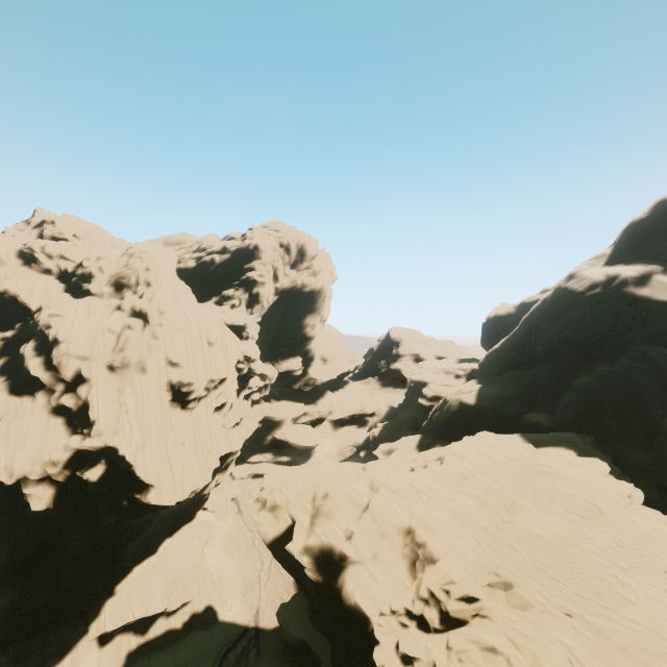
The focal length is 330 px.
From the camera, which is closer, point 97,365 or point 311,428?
point 97,365

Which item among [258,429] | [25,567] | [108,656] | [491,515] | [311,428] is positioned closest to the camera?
[491,515]

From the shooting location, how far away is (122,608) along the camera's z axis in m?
35.8

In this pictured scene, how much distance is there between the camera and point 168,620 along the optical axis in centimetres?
3681

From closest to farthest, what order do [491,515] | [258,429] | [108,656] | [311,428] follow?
[491,515] < [108,656] < [258,429] < [311,428]

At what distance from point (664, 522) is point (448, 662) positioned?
18997 mm

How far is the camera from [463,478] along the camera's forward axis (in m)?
28.3

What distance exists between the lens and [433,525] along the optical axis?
23672 millimetres

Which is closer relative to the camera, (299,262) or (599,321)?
(599,321)

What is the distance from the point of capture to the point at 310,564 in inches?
955

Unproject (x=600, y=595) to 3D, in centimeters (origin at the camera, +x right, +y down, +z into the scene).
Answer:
(1443, 1415, 1800)

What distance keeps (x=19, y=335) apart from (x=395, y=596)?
4947 cm

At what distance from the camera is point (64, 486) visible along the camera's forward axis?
99.9 ft

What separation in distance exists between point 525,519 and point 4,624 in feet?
143

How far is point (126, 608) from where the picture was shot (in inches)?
1411

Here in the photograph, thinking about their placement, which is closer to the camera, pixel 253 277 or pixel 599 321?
pixel 599 321

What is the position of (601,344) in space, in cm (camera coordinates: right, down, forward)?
(3143, 128, 3906)

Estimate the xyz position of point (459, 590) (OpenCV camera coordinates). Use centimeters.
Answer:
(732, 1497, 1944)

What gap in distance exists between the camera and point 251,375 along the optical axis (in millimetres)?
55875

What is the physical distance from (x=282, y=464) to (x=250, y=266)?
38471 millimetres

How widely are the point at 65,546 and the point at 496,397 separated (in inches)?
1953

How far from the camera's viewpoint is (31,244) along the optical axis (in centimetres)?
4819

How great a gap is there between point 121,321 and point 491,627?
4568 centimetres
